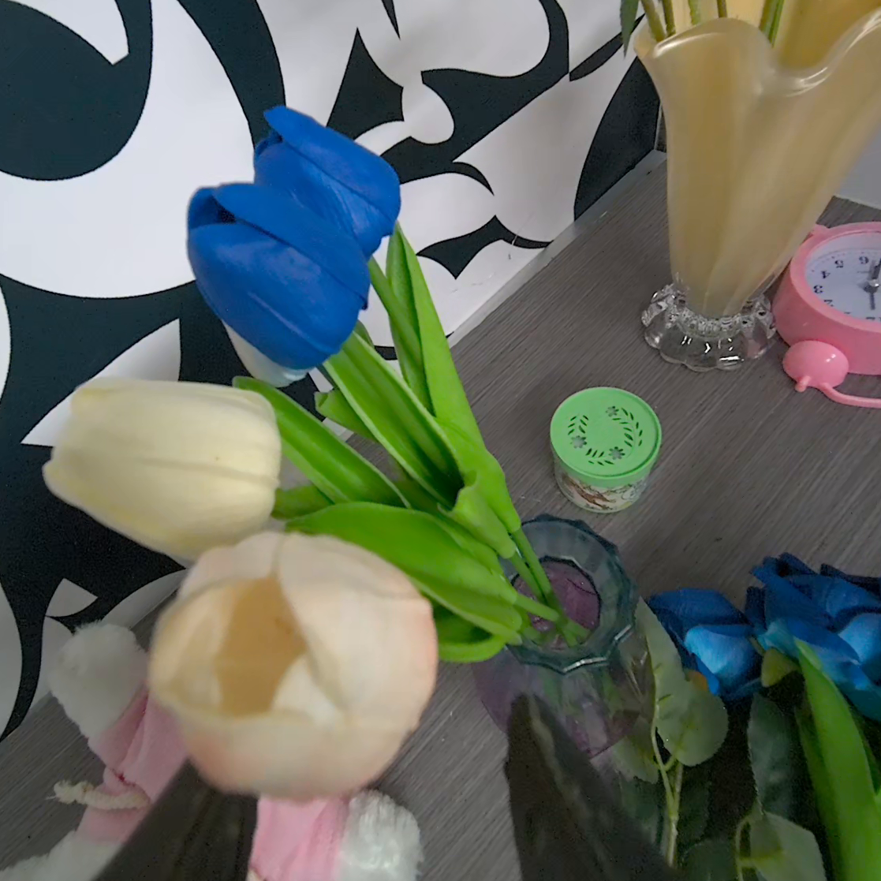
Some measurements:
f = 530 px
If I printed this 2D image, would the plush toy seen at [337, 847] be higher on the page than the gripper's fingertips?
No.
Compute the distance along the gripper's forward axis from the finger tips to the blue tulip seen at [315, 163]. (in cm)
8.7 cm.
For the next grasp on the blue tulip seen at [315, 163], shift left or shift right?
Left.
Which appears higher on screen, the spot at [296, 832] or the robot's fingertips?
The robot's fingertips.
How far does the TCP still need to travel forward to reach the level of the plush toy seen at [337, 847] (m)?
0.086 m.
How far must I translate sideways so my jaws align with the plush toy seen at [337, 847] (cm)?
1.9 cm left.
